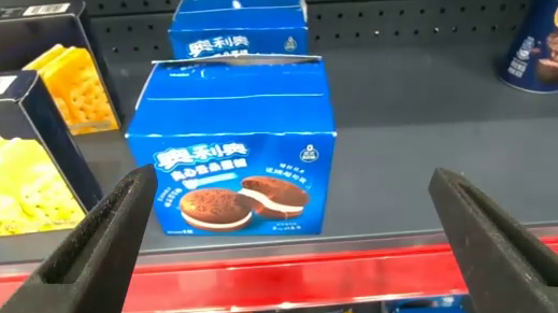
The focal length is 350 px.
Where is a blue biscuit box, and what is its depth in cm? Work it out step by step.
Location: (233, 133)
Opposite edges: (129, 144), (333, 144)
Size in pixels = 333 − 129 = 204 px
Physical size ≈ 10.7 cm
Distance = focal length × physical size ÷ size in pixels = 350 × 10.7 ÷ 204 = 18.4 cm
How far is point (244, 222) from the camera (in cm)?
22.3
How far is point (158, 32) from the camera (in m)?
0.40
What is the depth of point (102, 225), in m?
0.10
